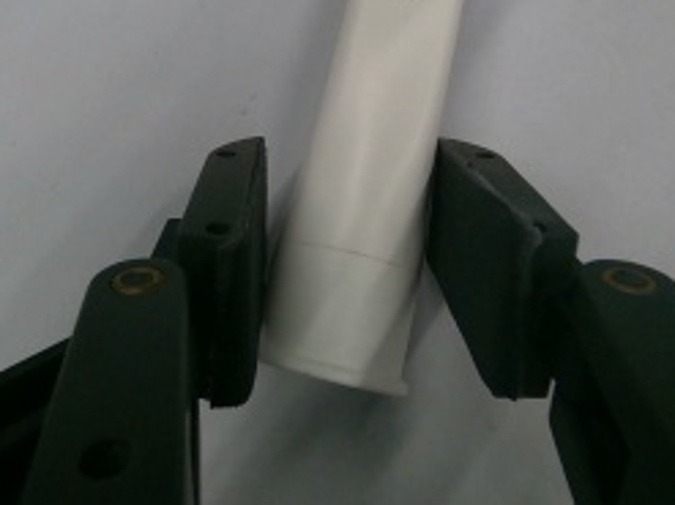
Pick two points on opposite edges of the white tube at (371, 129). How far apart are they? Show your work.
Physical size ≈ 1.8 cm
Opposite edges: (319, 121), (435, 139)
Size in the image = sqrt((435 - 319)^2 + (139 - 121)^2) = 117 px
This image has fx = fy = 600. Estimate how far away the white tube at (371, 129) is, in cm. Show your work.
Depth = focal length * physical size / size in the image = 600 * 1.8 / 117 = 9.2 cm
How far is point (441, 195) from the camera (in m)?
0.091
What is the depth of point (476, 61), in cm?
12.0
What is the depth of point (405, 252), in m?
0.087
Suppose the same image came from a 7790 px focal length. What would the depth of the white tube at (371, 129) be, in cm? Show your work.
Depth = focal length * physical size / size in the image = 7790 * 1.8 / 117 = 119.8 cm
